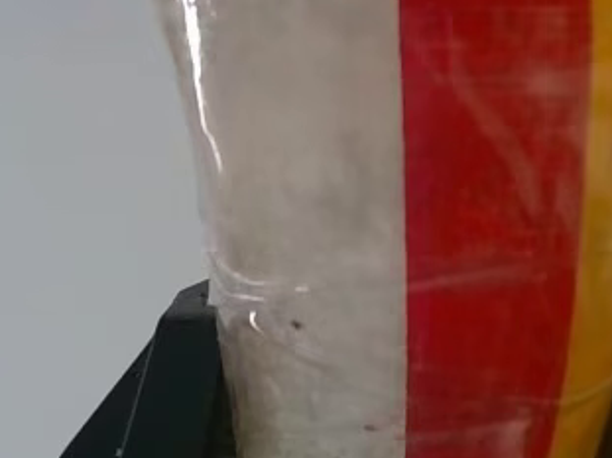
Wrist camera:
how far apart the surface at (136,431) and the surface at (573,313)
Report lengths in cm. 3.7
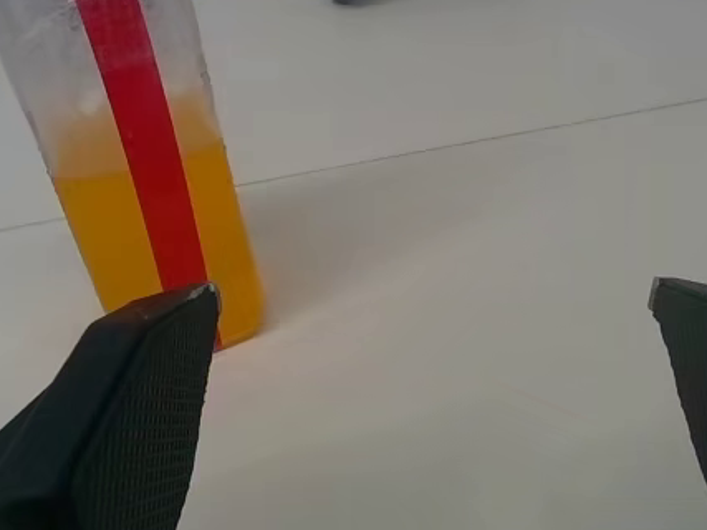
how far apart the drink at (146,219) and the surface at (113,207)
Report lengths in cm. 0.8
